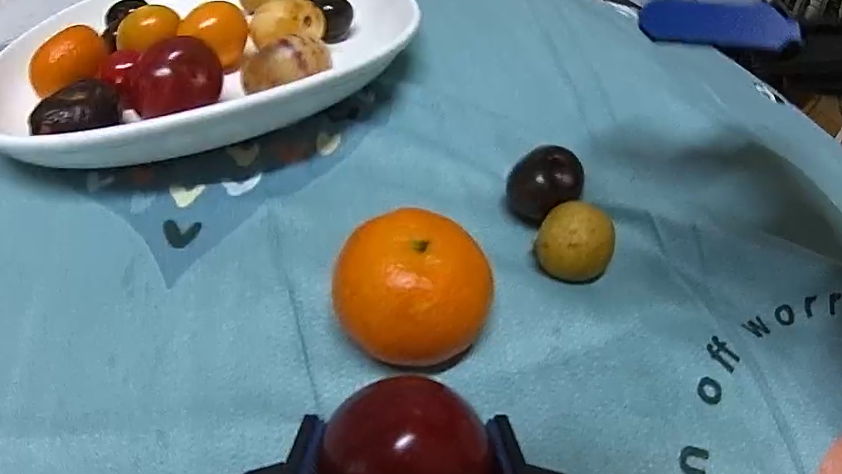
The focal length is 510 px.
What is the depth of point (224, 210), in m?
0.180
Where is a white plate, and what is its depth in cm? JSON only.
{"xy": [386, 16], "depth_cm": 26.4}
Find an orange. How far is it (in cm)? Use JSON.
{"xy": [414, 285], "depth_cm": 12.6}
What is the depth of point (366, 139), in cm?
21.4
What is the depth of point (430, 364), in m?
0.137
